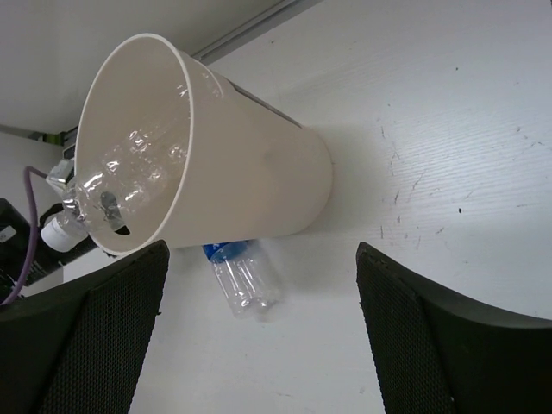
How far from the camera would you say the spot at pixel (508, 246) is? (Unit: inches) It's 12.7 inches away.
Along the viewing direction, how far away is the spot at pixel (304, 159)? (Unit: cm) That's 37.3 centimeters.
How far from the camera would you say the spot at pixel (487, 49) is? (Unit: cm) It's about 34.2 centimeters away.
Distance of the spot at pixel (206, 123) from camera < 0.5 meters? yes
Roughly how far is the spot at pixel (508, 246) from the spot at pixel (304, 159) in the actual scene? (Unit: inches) Best guess: 8.7 inches.
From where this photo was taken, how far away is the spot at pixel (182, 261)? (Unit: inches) Somewhere near 24.5 inches.
